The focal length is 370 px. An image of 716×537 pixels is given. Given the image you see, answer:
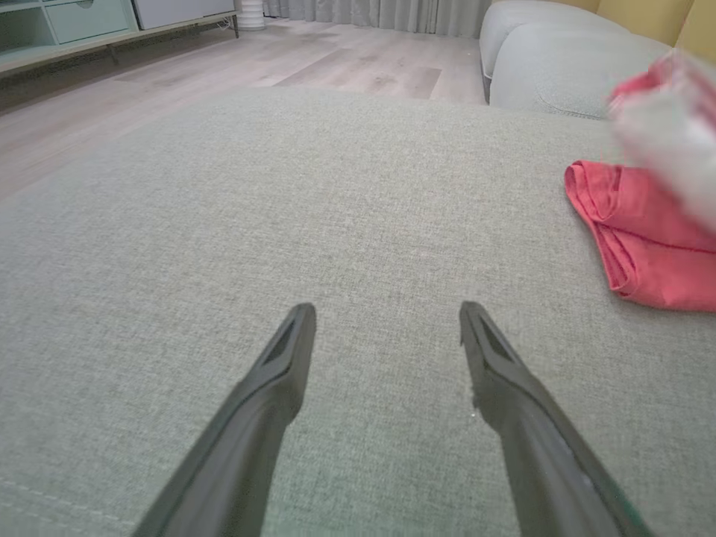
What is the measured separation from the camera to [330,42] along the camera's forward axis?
260.2cm

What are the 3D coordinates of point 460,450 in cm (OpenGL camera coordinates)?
(3.7, -6.6, -12.6)

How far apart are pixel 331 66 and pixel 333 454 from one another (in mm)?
2281

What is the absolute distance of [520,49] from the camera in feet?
3.196

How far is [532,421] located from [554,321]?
11.1 cm

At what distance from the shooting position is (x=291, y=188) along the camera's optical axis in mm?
241

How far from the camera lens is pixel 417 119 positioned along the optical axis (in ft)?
1.119

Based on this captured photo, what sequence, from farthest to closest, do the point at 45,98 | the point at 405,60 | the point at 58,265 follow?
the point at 405,60
the point at 45,98
the point at 58,265

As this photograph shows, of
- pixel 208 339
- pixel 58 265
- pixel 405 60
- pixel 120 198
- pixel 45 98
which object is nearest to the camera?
pixel 208 339

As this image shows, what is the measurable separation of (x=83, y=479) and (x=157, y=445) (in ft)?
0.087

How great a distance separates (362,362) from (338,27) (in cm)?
359.1

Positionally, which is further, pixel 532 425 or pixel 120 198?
pixel 120 198

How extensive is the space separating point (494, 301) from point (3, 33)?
2167mm

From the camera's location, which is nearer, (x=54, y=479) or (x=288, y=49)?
(x=54, y=479)

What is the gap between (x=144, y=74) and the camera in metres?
1.851

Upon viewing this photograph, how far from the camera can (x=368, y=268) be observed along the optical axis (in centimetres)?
18.6

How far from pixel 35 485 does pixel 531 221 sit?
0.832ft

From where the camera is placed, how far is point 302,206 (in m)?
0.225

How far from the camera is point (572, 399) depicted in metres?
0.135

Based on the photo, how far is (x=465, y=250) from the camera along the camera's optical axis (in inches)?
7.61

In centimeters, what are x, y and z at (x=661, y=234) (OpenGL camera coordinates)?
(16.2, 1.9, -18.1)

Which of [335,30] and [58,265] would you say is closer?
[58,265]

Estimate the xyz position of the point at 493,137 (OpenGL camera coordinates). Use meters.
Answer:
(0.114, 0.110, -0.302)
